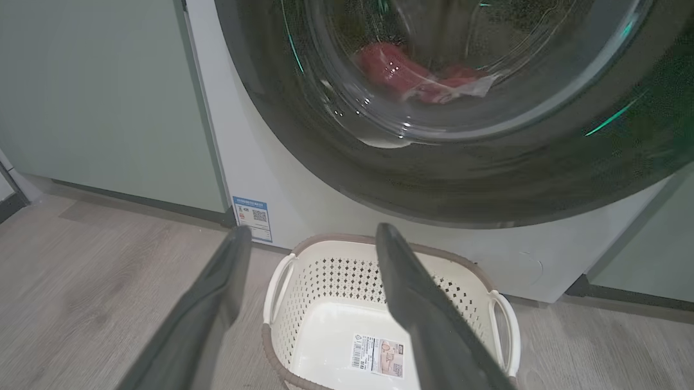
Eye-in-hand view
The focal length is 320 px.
the washing machine @ (272, 166) distance to camera - 52cm
which nearer the spot at pixel (235, 176) or the spot at pixel (466, 60) - the spot at pixel (466, 60)
the spot at pixel (440, 350)-the spot at pixel (300, 162) closer to camera - the spot at pixel (440, 350)
the spot at pixel (300, 162) distance from the spot at pixel (524, 172) - 29cm
the spot at pixel (130, 44) observed depth - 45cm
far object the spot at pixel (524, 172) vs the spot at pixel (330, 251) - the spot at pixel (330, 251)
measured distance the washing machine @ (272, 166) to the spot at pixel (330, 251) - 17cm
